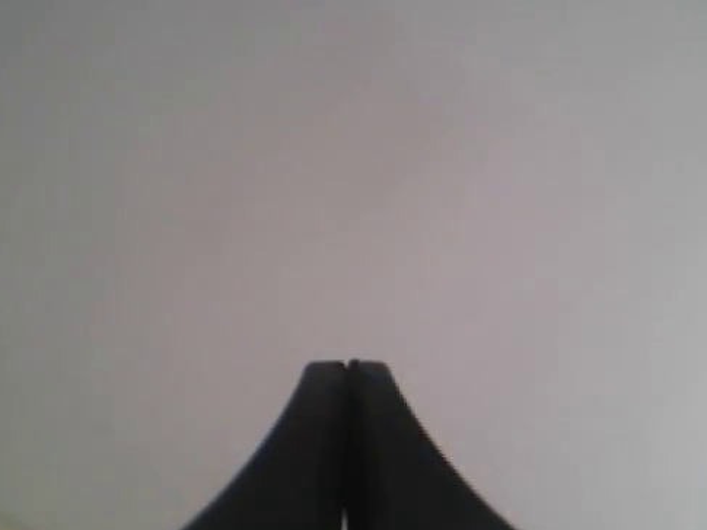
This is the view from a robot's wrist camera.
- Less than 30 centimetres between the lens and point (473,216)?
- nope
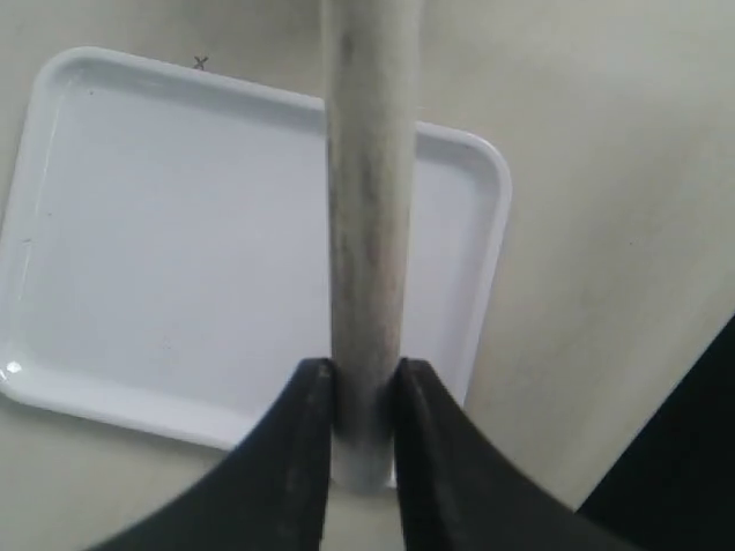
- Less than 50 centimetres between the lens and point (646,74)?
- yep
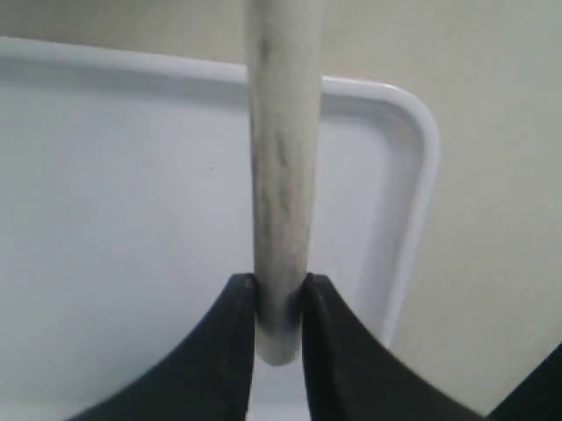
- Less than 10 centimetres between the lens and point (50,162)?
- nope
